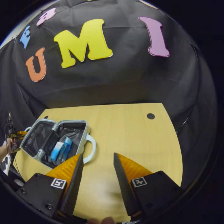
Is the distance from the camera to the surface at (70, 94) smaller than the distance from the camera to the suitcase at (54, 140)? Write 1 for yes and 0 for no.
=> 0
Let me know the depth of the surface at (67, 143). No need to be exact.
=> Its depth is about 45 cm.
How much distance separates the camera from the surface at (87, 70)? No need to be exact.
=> It's roughly 61 cm from the lens.
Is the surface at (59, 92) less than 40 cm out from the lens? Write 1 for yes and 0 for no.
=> 0
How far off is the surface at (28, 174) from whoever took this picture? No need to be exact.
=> Approximately 33 cm.
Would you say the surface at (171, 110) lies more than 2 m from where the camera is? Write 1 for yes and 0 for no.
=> 0
